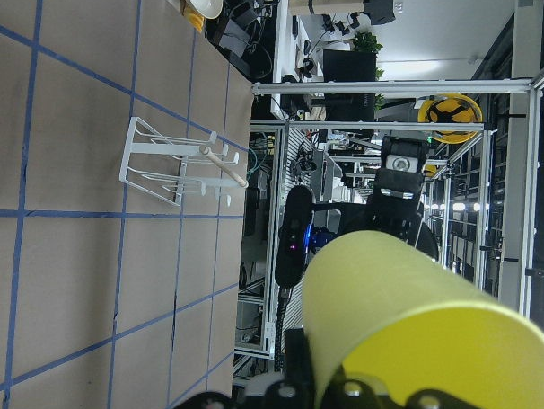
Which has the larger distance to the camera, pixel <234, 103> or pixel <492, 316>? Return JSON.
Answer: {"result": "pixel <234, 103>"}
